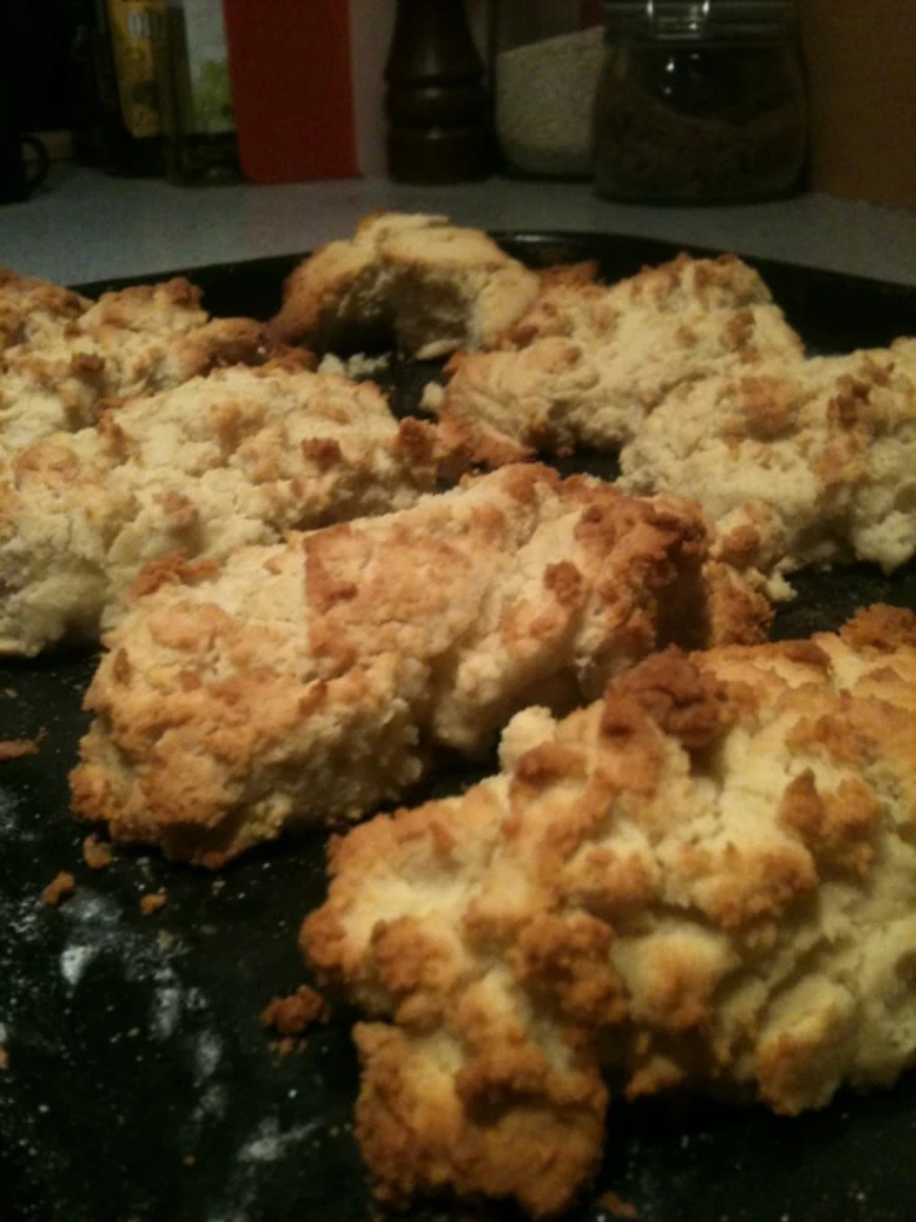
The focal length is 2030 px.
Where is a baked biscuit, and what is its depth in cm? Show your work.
Pixel: (381, 655)
Edges: (73, 774), (703, 531)
Span in the image = √((703 − 73)² + (774 − 531)²) = 675 px
Real span ≈ 9.0 cm
Distance from the camera = focal length × real span / span in the image = 2030 × 9.0 / 675 = 27.1 cm
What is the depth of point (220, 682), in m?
0.265
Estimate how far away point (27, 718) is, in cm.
29.0
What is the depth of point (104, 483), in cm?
30.8
